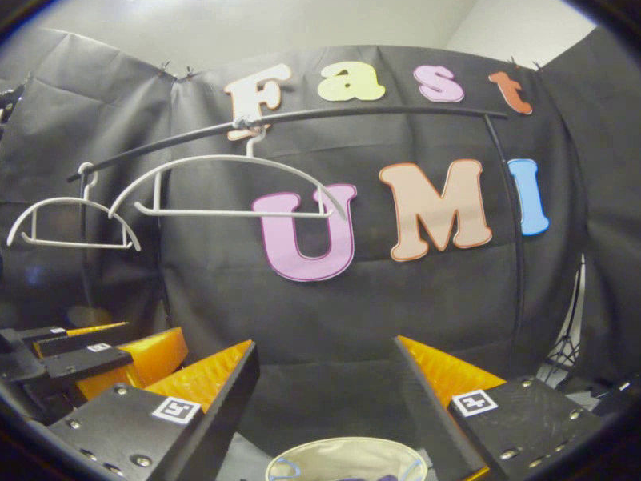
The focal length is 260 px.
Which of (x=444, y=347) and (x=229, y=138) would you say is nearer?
(x=444, y=347)

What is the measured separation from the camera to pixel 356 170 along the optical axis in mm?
726

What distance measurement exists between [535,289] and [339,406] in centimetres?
80.4

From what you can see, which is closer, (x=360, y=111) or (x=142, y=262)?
(x=360, y=111)

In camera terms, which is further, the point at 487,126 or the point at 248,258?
the point at 248,258

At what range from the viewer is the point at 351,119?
74.6 centimetres

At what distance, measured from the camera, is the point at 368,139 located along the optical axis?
2.400 ft

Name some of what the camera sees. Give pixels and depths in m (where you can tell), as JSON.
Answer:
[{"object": "cream laundry hamper", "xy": [306, 460]}, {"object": "black rail", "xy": [366, 110], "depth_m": 0.392}]

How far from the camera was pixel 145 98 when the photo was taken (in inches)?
24.81

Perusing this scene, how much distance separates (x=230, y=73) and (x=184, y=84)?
226mm

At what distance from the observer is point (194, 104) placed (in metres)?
0.792

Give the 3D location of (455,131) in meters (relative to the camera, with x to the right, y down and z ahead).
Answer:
(0.464, -0.421, 0.718)

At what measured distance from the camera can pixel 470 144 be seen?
71.0 centimetres

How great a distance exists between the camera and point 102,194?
0.525 meters

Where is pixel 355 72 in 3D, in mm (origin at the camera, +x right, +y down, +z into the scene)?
(133, -715, 764)

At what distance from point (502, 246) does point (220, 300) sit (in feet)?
2.996

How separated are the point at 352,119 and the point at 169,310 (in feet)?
2.983

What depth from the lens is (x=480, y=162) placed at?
700 mm
